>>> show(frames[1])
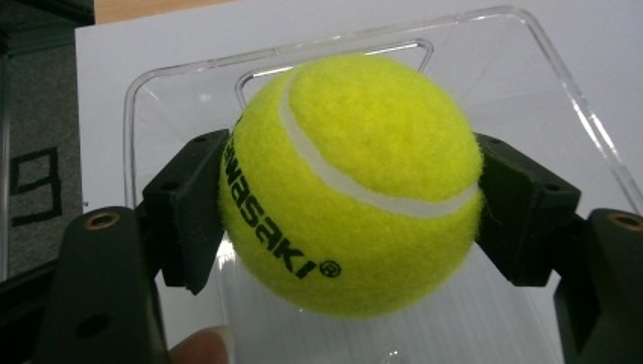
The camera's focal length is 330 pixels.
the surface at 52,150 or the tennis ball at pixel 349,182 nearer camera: The tennis ball at pixel 349,182.
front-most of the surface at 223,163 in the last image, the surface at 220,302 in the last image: The surface at 223,163 in the last image.
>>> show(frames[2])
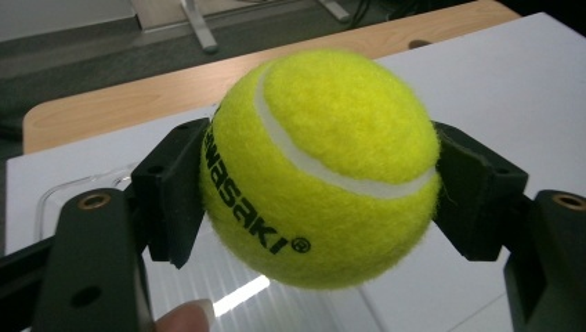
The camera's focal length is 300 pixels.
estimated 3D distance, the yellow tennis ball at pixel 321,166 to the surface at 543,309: 5.3 centimetres.
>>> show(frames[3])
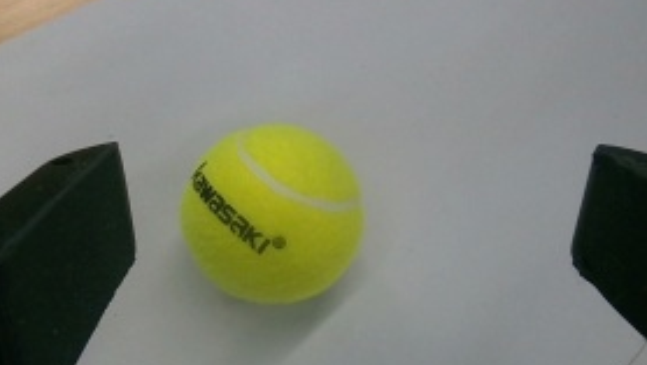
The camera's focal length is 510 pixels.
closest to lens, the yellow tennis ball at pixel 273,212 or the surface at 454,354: The yellow tennis ball at pixel 273,212.
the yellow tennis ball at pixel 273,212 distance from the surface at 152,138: 9.7 centimetres.
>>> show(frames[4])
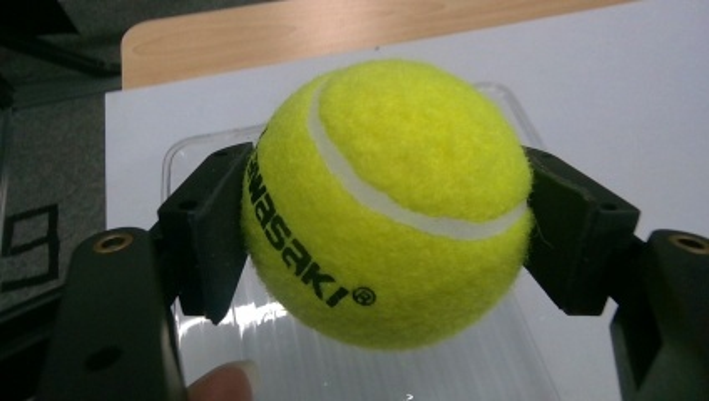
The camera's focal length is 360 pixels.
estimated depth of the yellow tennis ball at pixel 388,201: 7.0 centimetres.
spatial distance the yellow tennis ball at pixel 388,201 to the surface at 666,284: 5.0 centimetres.
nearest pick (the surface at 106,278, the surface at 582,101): The surface at 106,278.
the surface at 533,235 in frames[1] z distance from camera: 7.8 centimetres.
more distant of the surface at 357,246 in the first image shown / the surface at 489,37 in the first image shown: The surface at 489,37 in the first image shown.
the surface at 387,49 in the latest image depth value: 28.4 centimetres.
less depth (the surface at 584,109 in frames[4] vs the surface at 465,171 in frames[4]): The surface at 465,171 in frames[4].
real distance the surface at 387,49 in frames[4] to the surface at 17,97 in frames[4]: 131.3 centimetres.
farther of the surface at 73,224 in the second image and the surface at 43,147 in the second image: The surface at 43,147 in the second image.
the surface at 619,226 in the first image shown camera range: 6.9 centimetres.
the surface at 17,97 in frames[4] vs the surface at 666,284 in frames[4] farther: The surface at 17,97 in frames[4].
